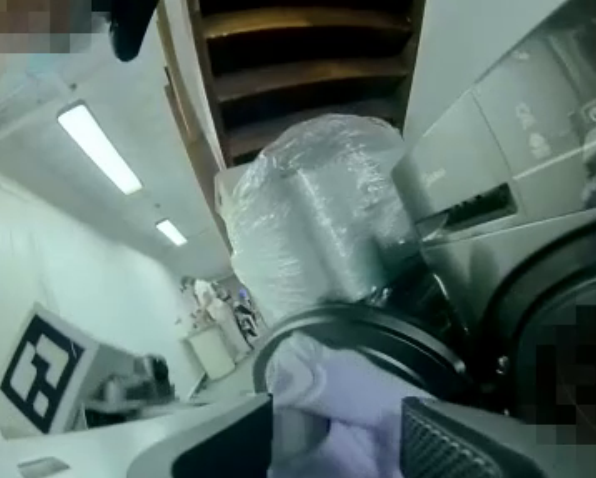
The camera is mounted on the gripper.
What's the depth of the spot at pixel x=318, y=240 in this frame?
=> Approximately 53.5cm
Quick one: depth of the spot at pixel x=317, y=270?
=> Approximately 53.2cm
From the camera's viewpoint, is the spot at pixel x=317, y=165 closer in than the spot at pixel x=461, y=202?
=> No
